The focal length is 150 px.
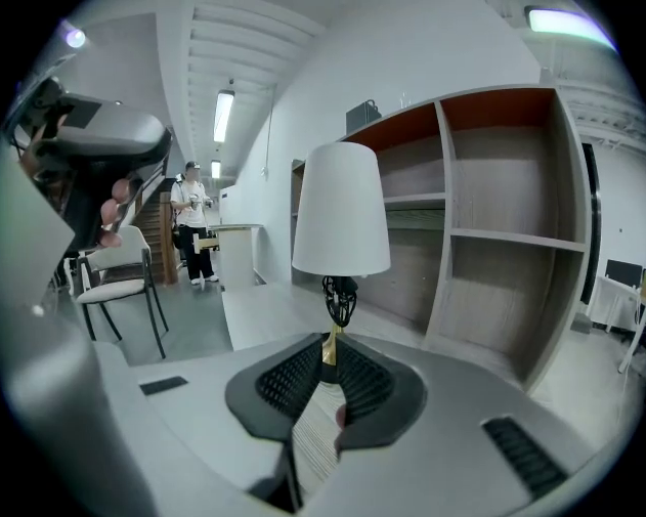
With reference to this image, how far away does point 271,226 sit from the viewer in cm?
143.5

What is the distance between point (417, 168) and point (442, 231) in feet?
0.627

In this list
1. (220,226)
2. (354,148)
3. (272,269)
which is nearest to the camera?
(354,148)

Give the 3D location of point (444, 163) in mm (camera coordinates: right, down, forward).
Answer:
(220, -173, 209)

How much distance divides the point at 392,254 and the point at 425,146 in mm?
332

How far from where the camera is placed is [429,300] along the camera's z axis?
373 millimetres

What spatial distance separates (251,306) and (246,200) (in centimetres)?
245.6

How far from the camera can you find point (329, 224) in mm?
183

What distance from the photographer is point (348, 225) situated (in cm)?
17.9

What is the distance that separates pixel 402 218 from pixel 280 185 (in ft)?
3.695

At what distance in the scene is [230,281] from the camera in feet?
4.178

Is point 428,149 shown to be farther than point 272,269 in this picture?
No

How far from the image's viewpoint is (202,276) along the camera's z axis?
1885 mm

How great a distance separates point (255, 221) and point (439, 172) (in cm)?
204.7

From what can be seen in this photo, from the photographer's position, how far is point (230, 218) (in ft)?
11.653

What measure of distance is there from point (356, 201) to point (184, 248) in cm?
227.9

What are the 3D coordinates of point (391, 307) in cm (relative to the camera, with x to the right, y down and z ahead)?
(22.7, 16.3, 47.4)

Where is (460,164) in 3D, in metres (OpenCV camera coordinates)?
(0.334, -0.231, 0.265)

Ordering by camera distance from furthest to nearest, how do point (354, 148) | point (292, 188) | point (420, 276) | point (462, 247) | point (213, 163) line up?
point (213, 163) → point (292, 188) → point (420, 276) → point (462, 247) → point (354, 148)

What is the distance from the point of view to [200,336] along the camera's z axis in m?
0.865

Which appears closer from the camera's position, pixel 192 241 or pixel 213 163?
pixel 192 241

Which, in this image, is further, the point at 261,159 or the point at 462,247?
the point at 261,159

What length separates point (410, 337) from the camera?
13.57 inches
